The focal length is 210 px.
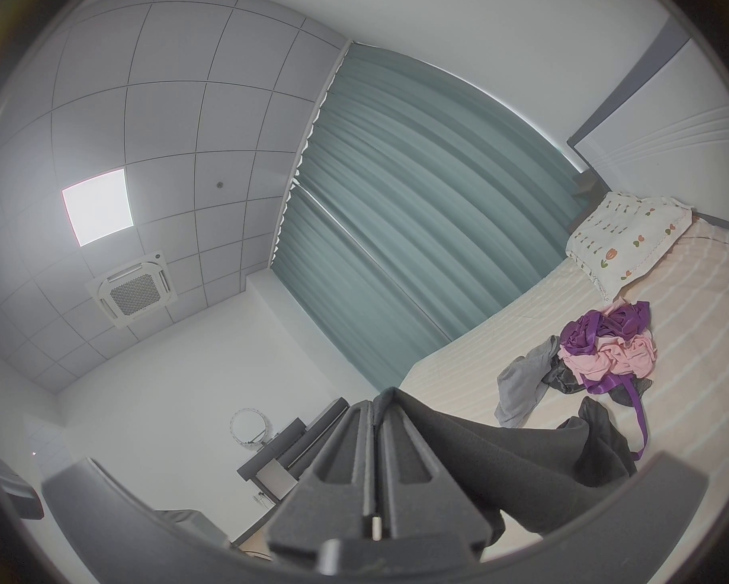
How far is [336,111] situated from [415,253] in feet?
5.37

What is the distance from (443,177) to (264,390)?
3.28m

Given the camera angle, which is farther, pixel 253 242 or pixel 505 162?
pixel 253 242

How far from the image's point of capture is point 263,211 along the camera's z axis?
2443 mm

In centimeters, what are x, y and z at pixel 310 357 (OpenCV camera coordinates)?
(-79.3, 94.3, 288.8)

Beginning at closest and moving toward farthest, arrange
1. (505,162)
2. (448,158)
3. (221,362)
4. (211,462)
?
1. (505,162)
2. (448,158)
3. (211,462)
4. (221,362)

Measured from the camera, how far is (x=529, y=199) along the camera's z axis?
1.13m

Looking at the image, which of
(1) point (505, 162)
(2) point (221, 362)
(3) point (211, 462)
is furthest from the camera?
(2) point (221, 362)

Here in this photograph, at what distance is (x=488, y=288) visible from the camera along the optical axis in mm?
1531

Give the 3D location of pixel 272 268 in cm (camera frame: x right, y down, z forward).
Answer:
(-160.0, -41.1, 344.7)

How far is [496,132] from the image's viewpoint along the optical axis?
1072 mm

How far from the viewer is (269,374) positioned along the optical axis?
2776mm

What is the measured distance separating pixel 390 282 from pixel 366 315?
589 mm

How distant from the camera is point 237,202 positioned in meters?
2.04

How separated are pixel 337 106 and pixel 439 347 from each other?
265.3 centimetres

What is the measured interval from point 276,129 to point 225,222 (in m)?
1.17

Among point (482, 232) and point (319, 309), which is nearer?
point (482, 232)

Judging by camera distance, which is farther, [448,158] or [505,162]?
[448,158]

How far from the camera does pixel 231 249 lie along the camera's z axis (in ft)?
8.15

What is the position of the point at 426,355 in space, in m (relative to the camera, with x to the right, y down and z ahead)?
(0.680, 0.698, 2.168)

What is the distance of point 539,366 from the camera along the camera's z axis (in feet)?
1.49

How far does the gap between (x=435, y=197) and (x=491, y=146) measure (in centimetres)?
58.5

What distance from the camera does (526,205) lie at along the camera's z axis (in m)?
1.16
